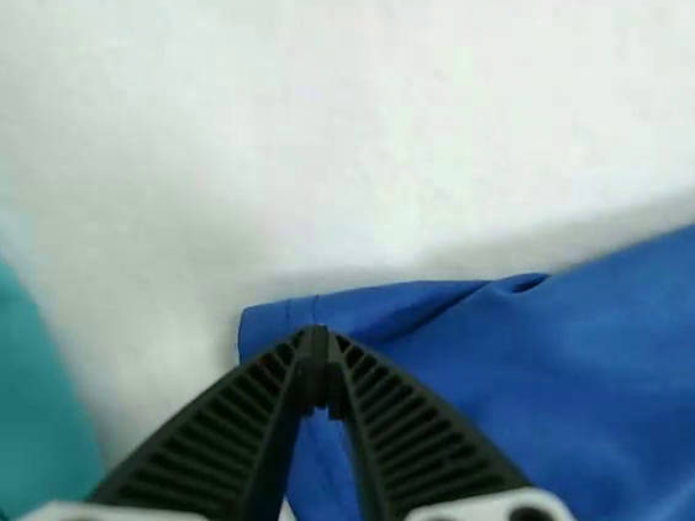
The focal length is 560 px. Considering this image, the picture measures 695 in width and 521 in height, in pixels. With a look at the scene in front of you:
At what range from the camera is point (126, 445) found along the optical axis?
0.560 feet

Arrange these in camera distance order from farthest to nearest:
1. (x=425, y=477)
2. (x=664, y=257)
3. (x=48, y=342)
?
(x=48, y=342), (x=664, y=257), (x=425, y=477)

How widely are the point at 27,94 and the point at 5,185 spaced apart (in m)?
0.025

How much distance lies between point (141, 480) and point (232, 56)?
0.321ft

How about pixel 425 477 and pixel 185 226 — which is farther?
pixel 185 226

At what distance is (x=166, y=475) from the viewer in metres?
0.085

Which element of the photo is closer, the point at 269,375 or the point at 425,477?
the point at 425,477

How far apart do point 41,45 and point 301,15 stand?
6.5cm

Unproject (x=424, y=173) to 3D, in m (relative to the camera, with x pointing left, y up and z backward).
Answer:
(-0.019, 0.022, -0.141)

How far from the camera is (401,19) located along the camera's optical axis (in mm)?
131

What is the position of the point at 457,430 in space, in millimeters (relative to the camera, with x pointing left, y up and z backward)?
(-19, -29, -94)

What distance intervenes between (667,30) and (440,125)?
0.181 ft

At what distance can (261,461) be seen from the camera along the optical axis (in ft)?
0.296

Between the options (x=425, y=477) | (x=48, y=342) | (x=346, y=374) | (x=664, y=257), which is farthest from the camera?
(x=48, y=342)

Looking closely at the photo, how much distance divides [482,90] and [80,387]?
13.9 cm

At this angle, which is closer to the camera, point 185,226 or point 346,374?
point 346,374

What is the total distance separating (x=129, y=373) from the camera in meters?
0.163

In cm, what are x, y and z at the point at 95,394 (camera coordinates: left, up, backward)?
(7.4, -4.0, -16.6)

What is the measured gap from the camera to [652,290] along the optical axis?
0.138 metres

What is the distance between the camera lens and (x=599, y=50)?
0.427ft

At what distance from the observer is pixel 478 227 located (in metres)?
0.144

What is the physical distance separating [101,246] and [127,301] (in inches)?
0.66

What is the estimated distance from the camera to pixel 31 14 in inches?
5.39
